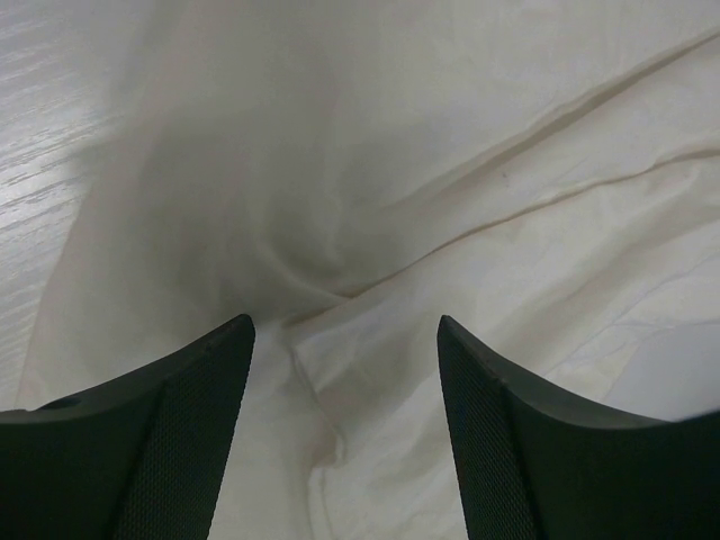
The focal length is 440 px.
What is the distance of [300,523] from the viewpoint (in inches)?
8.71

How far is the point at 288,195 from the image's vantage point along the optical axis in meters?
0.163

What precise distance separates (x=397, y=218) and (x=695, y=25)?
178 mm

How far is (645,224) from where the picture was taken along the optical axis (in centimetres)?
24.9

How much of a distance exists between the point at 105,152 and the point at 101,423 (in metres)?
0.101

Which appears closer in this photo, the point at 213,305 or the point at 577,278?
the point at 213,305

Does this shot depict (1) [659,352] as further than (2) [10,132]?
Yes

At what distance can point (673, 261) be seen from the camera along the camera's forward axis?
0.893 feet

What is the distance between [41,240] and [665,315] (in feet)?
1.117

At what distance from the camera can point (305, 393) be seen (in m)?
0.195

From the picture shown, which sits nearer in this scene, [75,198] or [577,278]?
[75,198]

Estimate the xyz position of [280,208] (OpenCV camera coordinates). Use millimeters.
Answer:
(-29, -24, 163)

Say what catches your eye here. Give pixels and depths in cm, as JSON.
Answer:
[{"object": "cream cloth", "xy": [473, 203], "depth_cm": 19.7}]

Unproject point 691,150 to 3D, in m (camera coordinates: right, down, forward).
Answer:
(0.184, -0.069, 0.242)

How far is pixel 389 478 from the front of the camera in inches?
9.29

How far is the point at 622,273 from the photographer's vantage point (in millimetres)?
256

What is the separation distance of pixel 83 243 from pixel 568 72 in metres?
0.205

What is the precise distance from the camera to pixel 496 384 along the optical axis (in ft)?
0.293
